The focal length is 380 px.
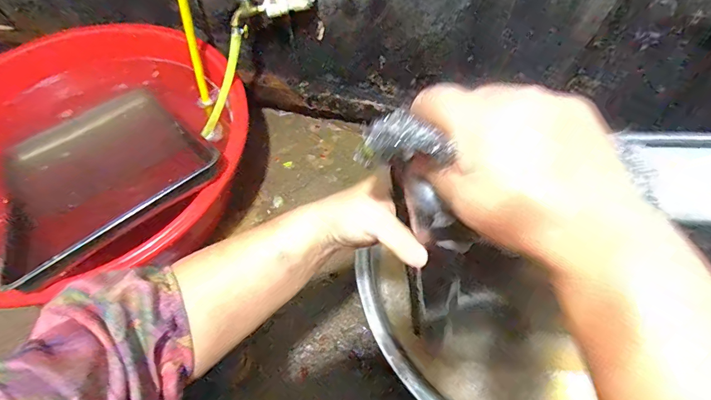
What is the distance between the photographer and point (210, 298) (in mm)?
312

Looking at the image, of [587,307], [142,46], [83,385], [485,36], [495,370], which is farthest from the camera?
[142,46]

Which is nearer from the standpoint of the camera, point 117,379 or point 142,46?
point 117,379

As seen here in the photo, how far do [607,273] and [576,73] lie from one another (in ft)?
2.561

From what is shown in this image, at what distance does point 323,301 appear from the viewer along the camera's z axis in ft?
2.836

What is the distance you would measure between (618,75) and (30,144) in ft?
4.433

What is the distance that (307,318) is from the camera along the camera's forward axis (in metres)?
0.848

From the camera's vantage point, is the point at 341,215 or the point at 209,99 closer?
the point at 341,215

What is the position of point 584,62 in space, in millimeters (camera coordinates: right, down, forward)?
(461, -278, 779)

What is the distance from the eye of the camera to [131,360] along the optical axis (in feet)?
0.887

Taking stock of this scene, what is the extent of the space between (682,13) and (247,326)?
2.793ft

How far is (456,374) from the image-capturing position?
0.711 meters

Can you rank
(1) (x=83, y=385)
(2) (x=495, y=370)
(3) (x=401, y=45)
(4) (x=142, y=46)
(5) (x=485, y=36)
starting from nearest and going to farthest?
1. (1) (x=83, y=385)
2. (2) (x=495, y=370)
3. (5) (x=485, y=36)
4. (3) (x=401, y=45)
5. (4) (x=142, y=46)

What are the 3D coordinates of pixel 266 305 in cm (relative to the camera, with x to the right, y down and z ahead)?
(-7.9, 9.2, 33.7)

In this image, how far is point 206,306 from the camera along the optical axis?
1.017ft

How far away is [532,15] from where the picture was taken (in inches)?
28.21

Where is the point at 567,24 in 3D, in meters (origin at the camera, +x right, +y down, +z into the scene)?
(0.395, -0.329, 0.719)

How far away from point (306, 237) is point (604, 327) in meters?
0.216

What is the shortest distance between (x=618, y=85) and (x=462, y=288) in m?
0.528

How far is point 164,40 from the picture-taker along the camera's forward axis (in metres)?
0.984

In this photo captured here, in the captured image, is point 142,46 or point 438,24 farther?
point 142,46

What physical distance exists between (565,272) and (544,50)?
73.4cm

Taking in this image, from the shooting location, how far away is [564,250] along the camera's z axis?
0.567ft
